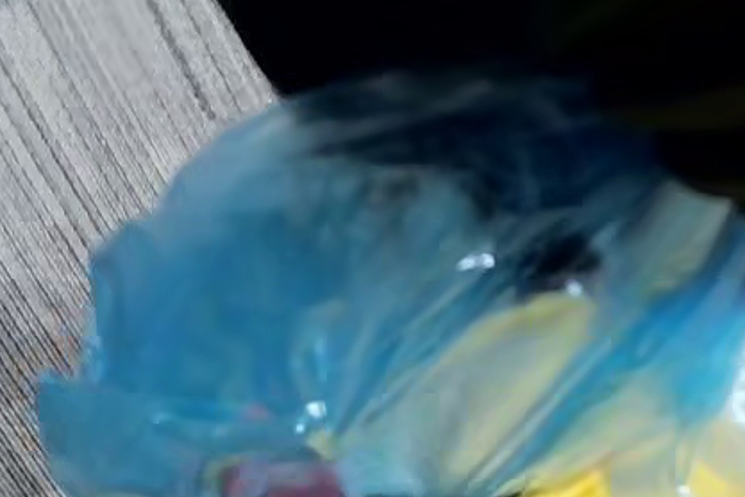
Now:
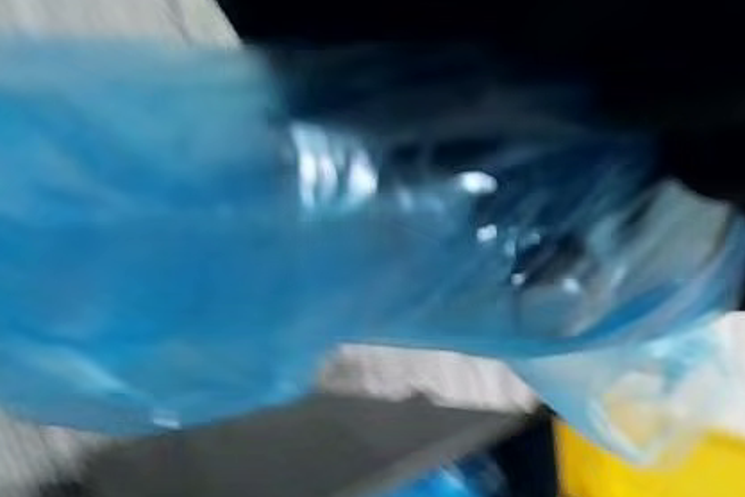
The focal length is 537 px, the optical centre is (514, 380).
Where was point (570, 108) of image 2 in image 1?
on the gripper
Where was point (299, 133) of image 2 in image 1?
moved
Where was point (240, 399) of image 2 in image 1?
moved
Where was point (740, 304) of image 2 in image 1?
on the gripper
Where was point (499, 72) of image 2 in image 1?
on the gripper
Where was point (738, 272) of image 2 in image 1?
on the gripper
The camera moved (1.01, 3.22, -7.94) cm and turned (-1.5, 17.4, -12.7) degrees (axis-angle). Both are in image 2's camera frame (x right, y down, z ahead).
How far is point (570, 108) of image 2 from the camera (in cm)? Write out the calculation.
In image 1: it moves with the camera, so can't triangulate
Depth by eye ≈ 6.7 cm
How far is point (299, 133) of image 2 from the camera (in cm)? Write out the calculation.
In image 1: it moved, so can't triangulate
Depth by eye ≈ 6.1 cm
